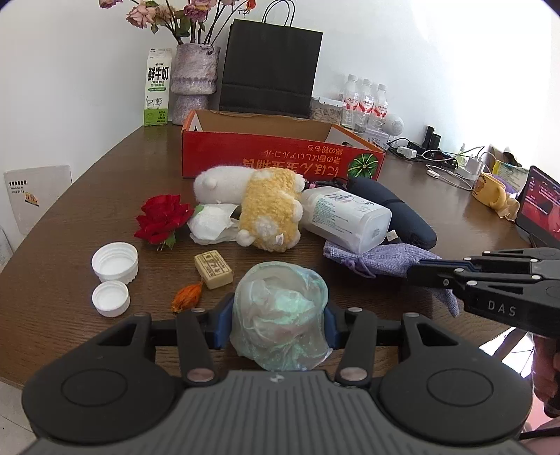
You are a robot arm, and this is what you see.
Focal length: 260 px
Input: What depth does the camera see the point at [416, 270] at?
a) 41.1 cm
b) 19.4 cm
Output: b)
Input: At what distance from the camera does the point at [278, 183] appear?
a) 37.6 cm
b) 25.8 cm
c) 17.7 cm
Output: b)
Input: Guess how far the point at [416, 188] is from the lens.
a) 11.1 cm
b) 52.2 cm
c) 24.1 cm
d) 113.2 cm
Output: b)
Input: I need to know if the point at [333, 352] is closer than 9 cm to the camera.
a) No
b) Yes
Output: a)
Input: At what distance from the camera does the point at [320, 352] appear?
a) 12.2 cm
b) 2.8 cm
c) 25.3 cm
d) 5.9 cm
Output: a)
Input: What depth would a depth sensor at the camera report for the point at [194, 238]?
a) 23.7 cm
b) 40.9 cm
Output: a)
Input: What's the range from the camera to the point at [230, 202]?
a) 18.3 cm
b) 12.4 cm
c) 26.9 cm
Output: c)
